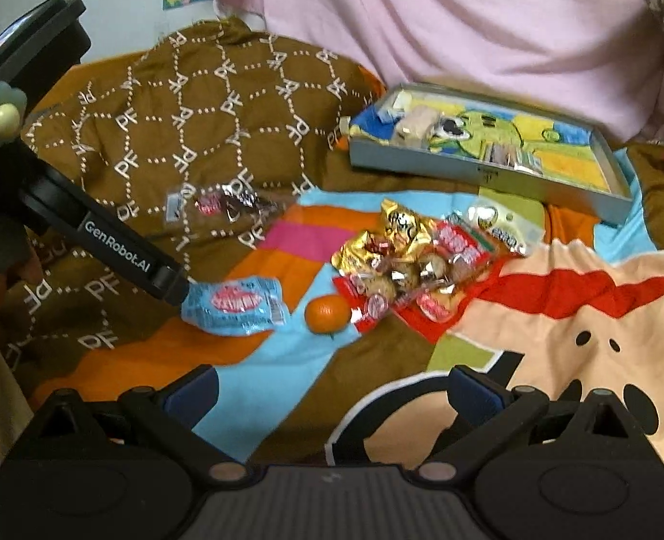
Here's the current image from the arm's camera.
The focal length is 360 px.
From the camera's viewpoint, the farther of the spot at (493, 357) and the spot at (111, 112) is the spot at (111, 112).
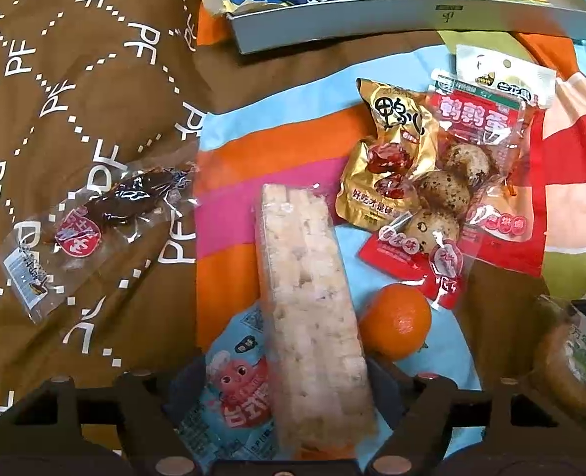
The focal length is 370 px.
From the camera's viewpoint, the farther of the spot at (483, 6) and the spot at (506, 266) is the spot at (483, 6).
